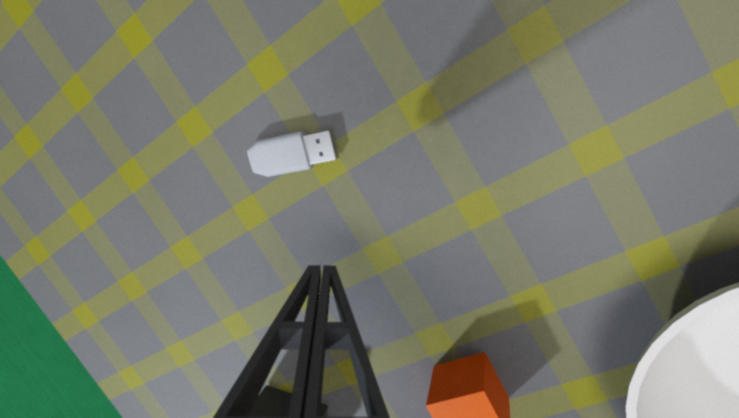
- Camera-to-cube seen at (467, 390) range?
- Approximately 6.6 inches
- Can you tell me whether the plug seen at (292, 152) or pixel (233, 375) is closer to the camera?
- The plug seen at (292, 152)
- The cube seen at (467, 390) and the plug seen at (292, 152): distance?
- Approximately 4.7 inches
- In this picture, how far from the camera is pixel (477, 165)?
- Approximately 6.4 inches
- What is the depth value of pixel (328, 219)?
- Approximately 7.3 inches
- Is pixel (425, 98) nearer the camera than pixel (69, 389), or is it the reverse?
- Pixel (425, 98)
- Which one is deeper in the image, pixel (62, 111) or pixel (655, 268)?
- Pixel (62, 111)
